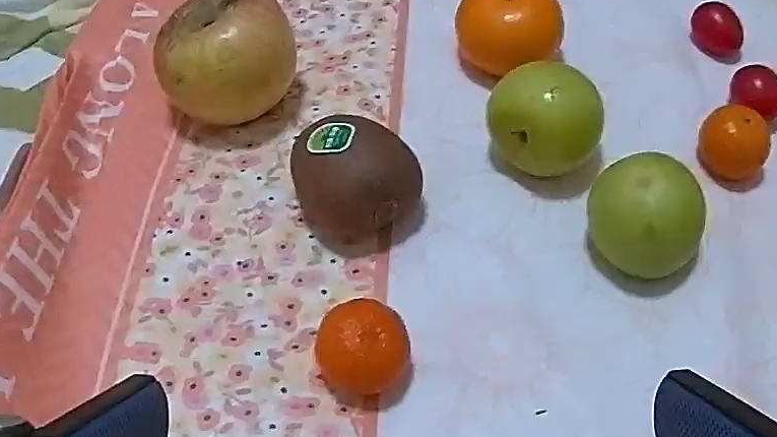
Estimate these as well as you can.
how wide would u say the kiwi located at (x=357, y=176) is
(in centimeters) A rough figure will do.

5 centimeters

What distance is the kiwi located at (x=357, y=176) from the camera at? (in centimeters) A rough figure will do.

32 centimeters

